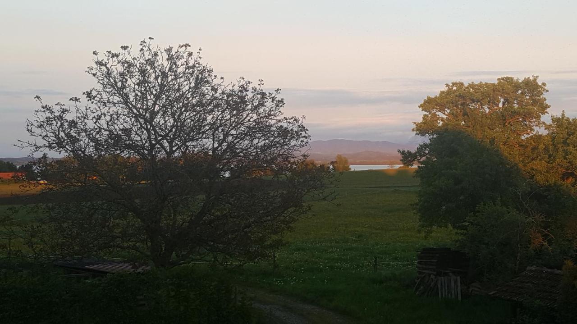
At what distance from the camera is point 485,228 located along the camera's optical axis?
20.3m

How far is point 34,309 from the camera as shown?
43.8ft

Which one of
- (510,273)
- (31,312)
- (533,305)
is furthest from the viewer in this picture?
(510,273)

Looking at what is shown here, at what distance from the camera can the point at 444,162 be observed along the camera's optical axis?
24.6 metres

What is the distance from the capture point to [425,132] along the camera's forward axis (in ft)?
105

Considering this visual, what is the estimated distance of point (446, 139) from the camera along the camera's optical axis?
25750mm

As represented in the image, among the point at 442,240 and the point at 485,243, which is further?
the point at 442,240

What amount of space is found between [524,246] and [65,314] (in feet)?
56.7

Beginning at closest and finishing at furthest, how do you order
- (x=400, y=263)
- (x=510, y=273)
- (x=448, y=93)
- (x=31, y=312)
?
(x=31, y=312) → (x=510, y=273) → (x=400, y=263) → (x=448, y=93)

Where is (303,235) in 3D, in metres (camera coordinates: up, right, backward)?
(-6.17, 1.27, -40.94)

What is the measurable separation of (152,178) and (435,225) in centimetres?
1616

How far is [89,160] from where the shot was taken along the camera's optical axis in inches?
627

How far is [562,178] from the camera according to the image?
24469 millimetres

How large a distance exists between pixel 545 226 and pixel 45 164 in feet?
69.5

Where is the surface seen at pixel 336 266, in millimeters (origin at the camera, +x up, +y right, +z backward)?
(-5820, 2672, -27141)

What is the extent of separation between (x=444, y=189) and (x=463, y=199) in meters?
1.08

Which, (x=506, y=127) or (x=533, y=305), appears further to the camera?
(x=506, y=127)

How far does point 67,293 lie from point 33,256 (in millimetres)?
3301

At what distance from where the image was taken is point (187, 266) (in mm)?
15992

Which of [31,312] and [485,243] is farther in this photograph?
[485,243]

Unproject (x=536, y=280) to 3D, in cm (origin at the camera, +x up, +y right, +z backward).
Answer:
(-414, 868, -1709)

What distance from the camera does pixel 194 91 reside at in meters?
17.4

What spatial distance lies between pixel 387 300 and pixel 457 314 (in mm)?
3012
